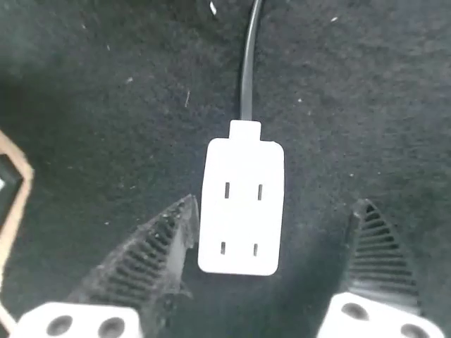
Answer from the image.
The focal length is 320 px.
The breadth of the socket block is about 3.2 centimetres.
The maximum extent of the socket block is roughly 6.0 centimetres.
